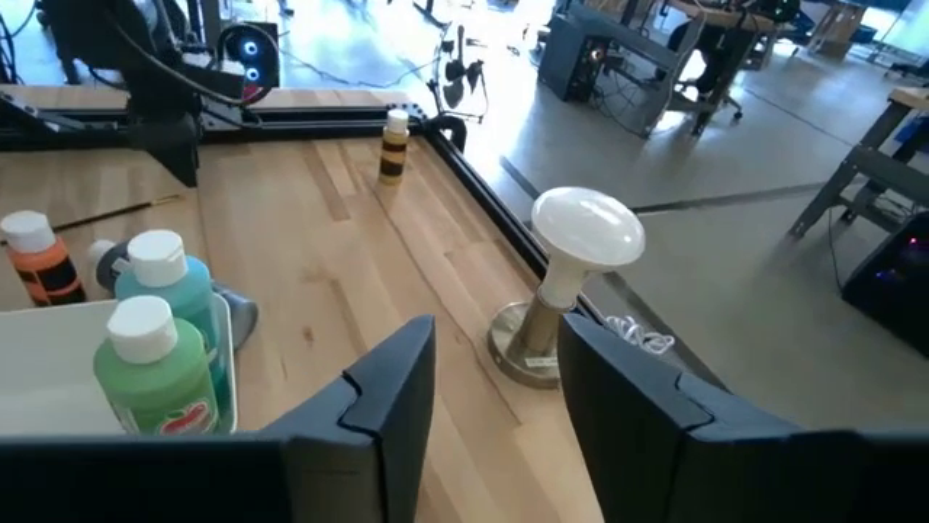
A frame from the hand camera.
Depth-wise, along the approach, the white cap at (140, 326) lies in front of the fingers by 10.3 centimetres.
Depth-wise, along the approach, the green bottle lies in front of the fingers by 10.3 centimetres.
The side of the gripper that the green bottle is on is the left.
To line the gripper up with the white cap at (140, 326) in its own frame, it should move 16.5 centimetres to the left and 5.4 centimetres down.
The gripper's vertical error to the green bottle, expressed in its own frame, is 7.2 centimetres down.
